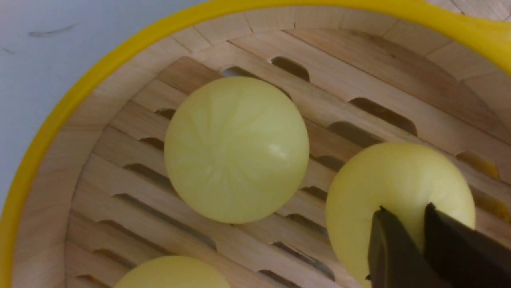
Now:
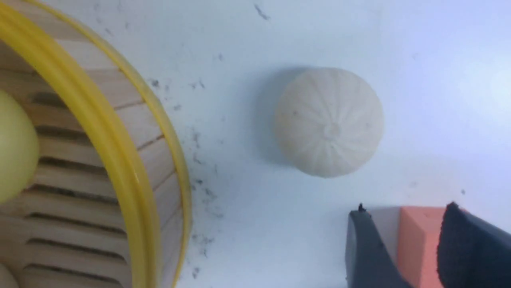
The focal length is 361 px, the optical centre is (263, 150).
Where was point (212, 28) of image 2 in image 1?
out of view
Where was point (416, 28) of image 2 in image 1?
out of view
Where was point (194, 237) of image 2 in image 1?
out of view
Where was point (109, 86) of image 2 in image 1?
out of view
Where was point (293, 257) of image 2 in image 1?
out of view
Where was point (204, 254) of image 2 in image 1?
out of view
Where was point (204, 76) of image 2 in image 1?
out of view
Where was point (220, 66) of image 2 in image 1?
out of view
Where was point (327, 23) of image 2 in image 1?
out of view
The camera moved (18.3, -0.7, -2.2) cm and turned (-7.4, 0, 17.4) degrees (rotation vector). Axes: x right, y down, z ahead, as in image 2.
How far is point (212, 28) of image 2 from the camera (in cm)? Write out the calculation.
Same point in image 1: out of view, so can't triangulate
Estimated depth ≈ 19.5 cm
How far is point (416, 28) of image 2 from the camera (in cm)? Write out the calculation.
Same point in image 1: out of view, so can't triangulate
Estimated depth ≈ 18.9 cm
